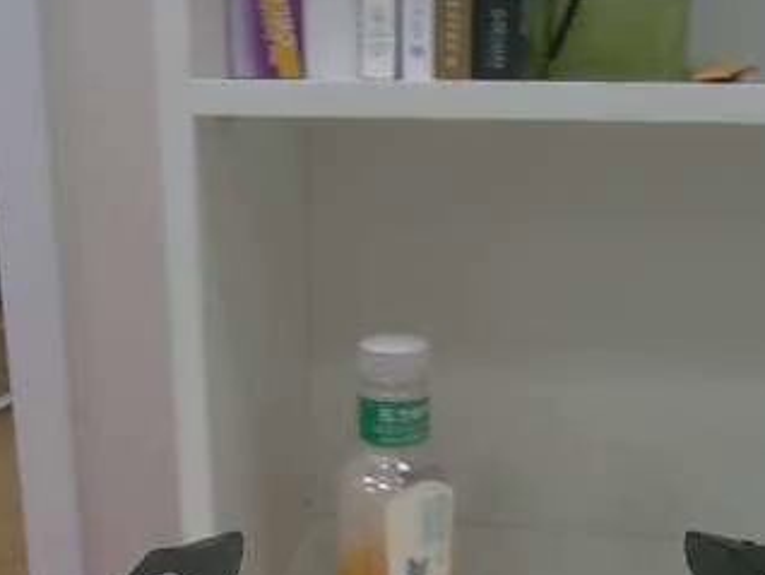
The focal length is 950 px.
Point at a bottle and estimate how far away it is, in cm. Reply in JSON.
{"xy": [395, 494], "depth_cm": 52.7}
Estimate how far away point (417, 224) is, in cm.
71.6
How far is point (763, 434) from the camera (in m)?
0.717
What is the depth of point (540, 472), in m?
0.750
